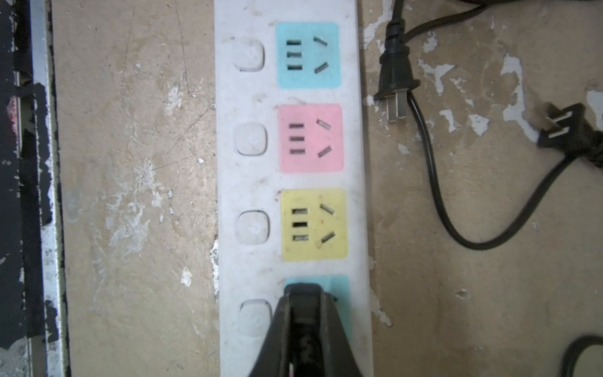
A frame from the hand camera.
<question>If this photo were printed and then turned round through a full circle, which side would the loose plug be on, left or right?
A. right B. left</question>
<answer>A.</answer>
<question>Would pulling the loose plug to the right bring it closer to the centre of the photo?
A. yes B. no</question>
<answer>B.</answer>
